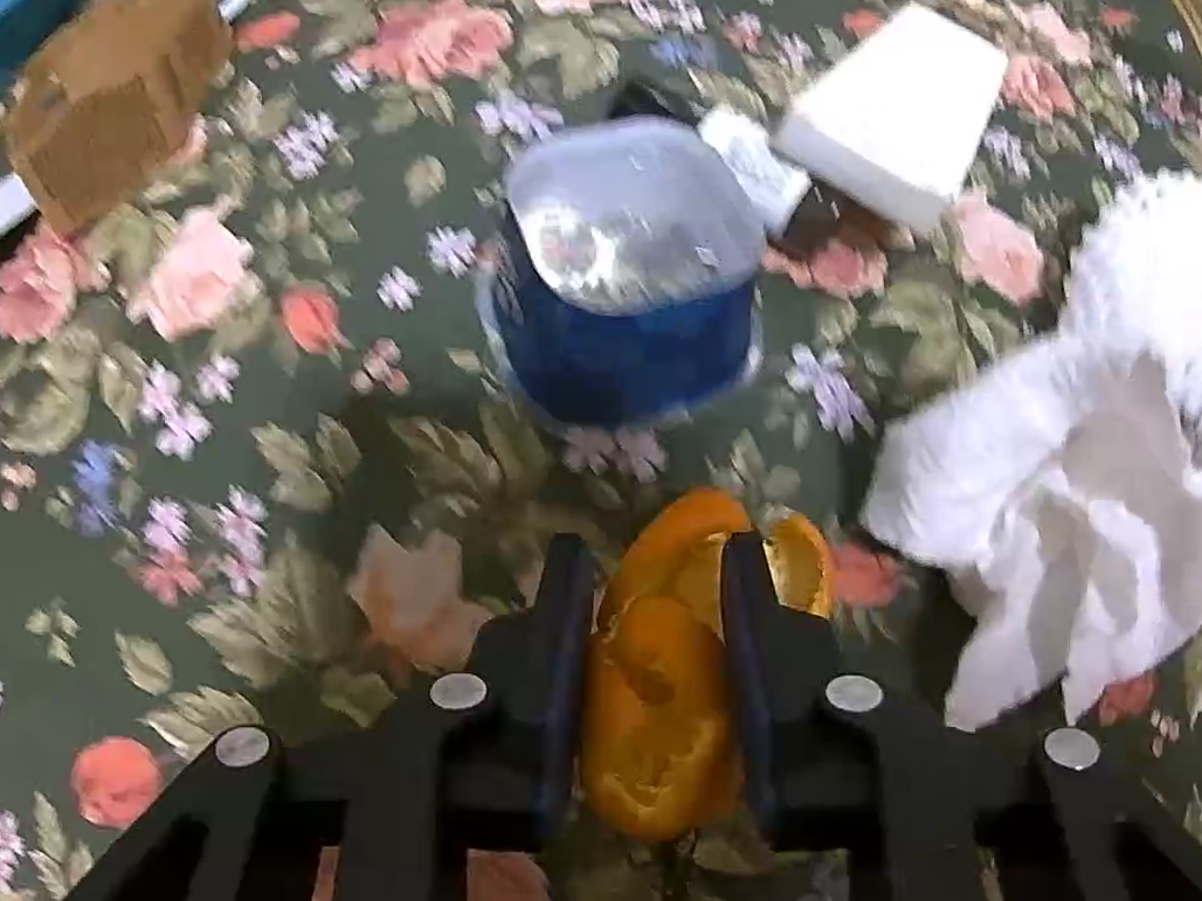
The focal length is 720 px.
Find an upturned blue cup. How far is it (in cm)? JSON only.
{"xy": [622, 314], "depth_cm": 14.1}
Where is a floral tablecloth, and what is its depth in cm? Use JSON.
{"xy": [190, 443], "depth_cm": 15.3}
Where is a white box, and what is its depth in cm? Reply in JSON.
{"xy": [891, 116], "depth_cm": 18.4}
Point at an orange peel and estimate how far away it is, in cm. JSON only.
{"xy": [657, 712], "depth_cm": 9.6}
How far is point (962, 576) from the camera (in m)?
0.145
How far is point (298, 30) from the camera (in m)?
0.235
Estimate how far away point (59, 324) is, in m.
0.162
